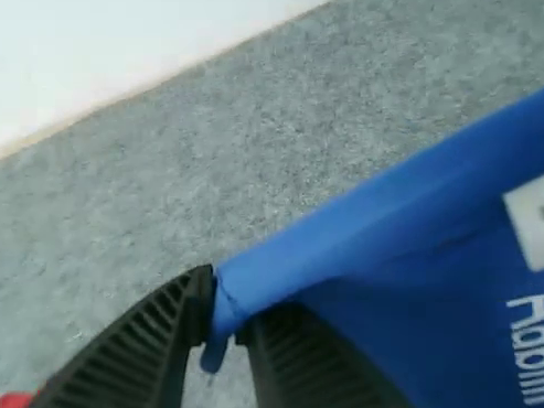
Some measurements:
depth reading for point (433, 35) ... 34.1 centimeters
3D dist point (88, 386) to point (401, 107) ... 27.6 centimeters
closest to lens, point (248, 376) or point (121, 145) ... point (248, 376)
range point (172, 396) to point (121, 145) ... 31.0 centimeters
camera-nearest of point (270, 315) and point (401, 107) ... point (270, 315)
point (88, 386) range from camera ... 8.8 centimeters
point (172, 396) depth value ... 9.8 centimeters
